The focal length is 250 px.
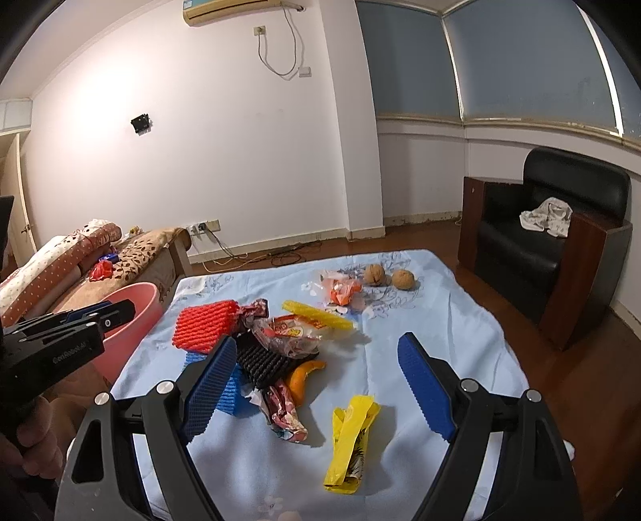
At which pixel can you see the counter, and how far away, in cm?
(461, 321), 28.0 cm

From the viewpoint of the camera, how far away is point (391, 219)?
203.5 cm

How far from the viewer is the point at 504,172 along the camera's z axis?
143.9cm

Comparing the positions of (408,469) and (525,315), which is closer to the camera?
(408,469)

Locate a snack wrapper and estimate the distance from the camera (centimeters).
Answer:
(295, 335), 24.3 centimeters

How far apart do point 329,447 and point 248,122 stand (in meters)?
1.840

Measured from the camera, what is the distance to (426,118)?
5.363 ft

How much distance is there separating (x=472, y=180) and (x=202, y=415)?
4.625 ft

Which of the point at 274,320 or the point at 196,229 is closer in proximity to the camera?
the point at 274,320

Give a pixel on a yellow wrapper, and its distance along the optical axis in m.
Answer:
(353, 437), 0.152 m

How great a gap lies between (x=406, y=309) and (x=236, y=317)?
0.228 meters

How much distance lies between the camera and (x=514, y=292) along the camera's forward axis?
0.873 meters

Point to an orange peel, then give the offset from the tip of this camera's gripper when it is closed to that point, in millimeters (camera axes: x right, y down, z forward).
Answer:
(302,375), offset (-17, 67, 102)

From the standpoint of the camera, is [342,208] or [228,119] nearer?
[228,119]

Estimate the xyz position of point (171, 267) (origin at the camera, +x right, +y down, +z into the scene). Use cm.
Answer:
(-64.0, -2.1, 94.0)

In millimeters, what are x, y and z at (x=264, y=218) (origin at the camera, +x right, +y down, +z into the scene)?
(-412, -408, 1807)

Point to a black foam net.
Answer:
(263,363)

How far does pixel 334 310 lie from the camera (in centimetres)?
35.8

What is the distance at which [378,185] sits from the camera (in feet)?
5.531

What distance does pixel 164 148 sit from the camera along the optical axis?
142.1 centimetres

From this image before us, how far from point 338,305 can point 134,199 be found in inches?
80.39

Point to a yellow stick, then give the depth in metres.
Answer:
(319, 317), 0.274 metres

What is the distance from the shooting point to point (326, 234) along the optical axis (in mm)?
1920
